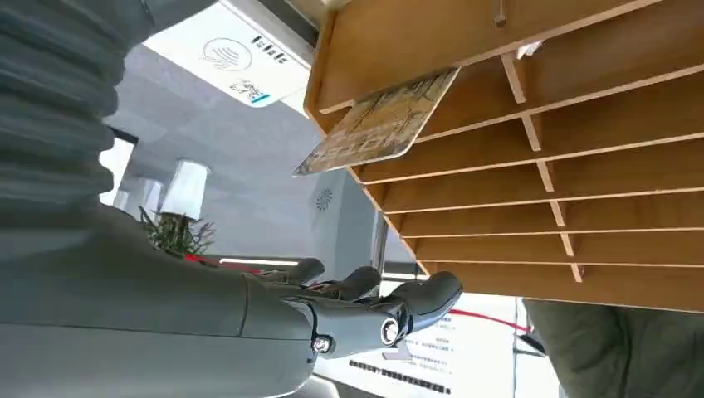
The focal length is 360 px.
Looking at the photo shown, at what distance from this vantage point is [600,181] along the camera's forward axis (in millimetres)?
157

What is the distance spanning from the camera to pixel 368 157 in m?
0.116

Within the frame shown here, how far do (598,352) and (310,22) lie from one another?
2.257 ft

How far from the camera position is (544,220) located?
0.189 m

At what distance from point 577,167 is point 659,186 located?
0.103 feet

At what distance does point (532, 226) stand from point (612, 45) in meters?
0.095

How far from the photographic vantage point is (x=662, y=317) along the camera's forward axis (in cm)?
57.5

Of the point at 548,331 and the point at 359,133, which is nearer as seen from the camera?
the point at 359,133

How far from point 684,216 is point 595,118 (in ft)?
0.197

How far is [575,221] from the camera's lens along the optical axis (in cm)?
17.9

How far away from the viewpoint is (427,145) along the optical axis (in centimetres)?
19.4

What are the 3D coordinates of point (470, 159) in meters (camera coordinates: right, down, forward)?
(0.057, -0.020, 0.175)

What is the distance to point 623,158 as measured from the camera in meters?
0.155

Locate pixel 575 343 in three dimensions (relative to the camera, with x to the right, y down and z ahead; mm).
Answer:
(389, 248, 620)

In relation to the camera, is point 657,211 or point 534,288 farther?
point 534,288

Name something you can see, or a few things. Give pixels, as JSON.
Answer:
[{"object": "card", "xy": [377, 124]}]

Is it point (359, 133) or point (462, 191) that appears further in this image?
point (462, 191)

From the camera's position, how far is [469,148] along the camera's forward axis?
177 millimetres
